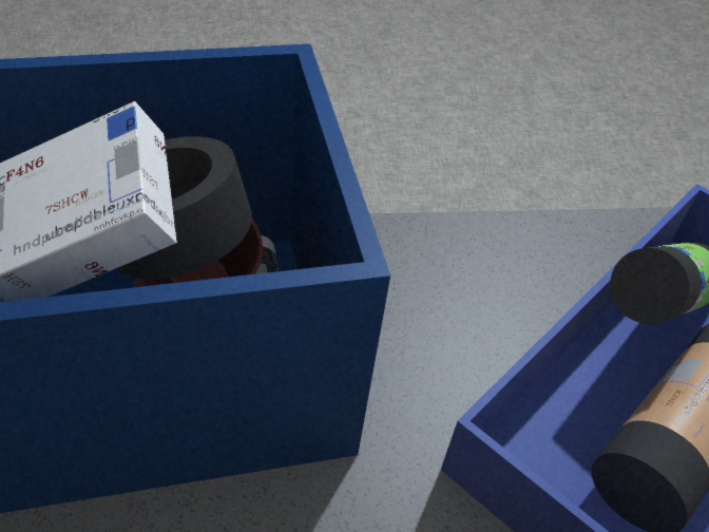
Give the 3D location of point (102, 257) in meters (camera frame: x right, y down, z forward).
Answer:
(-0.151, -0.005, 0.461)

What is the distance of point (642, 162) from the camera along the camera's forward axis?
97.28 inches

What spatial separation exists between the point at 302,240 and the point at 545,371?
252mm

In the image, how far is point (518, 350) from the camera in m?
0.72

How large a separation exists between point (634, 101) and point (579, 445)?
90.89 inches

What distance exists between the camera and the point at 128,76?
60.7 cm

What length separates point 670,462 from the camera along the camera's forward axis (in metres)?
0.56

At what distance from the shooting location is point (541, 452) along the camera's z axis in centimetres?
64.5

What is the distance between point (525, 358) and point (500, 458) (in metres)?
0.09

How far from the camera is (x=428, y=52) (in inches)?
110.35

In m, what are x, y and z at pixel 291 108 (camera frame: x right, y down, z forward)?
(-0.054, -0.136, 0.665)

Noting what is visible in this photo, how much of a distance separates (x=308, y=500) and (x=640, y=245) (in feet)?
1.25

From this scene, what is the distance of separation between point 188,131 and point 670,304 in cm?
41.6

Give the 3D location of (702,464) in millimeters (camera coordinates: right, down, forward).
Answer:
(256, 146, 571)

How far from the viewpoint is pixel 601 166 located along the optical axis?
96.00 inches

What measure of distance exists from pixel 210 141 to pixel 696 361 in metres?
0.43

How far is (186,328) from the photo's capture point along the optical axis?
0.46 m

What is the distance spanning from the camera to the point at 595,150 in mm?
2491
